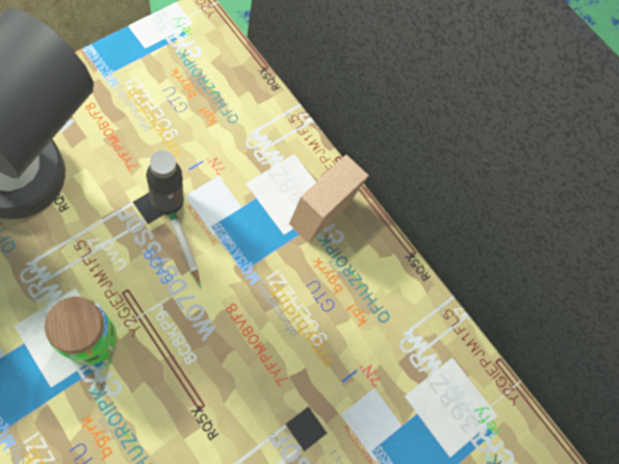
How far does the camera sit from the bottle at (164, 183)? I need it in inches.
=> 27 in.
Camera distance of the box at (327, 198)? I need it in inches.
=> 28 in.
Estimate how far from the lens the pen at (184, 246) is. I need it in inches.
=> 29 in.
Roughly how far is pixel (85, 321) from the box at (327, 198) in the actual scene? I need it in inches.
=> 12 in.
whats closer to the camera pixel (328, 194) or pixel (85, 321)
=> Pixel (85, 321).
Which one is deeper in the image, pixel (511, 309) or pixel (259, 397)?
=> Pixel (511, 309).
